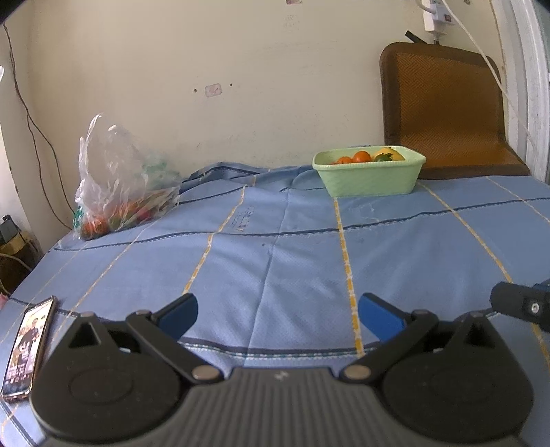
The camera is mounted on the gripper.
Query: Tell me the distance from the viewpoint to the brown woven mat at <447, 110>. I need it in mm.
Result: 425 millimeters or so.
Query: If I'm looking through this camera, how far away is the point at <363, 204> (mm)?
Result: 329 millimeters or so.
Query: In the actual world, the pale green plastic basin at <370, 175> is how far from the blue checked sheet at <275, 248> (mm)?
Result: ~169 millimeters
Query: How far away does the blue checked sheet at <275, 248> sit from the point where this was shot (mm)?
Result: Looks like 272 millimeters.
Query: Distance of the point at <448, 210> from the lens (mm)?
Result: About 276 millimeters.
